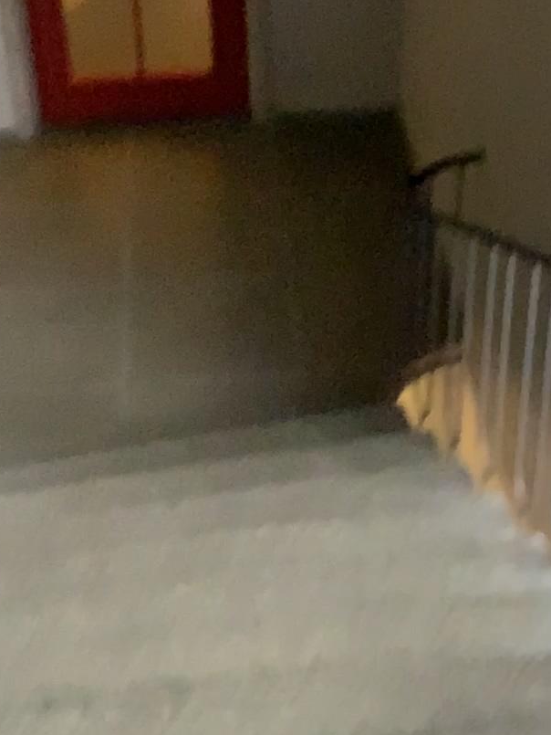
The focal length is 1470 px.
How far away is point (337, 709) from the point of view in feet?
10.3

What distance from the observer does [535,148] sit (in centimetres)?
446

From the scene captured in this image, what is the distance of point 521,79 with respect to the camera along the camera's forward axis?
176 inches

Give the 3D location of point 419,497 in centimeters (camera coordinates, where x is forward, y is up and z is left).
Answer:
(452, -39, -43)

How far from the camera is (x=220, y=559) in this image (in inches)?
161

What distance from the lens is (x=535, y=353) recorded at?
443 cm

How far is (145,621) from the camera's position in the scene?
3.71 meters

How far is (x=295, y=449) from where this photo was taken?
497cm

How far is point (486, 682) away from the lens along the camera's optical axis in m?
3.24

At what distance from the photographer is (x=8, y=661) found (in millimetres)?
3516
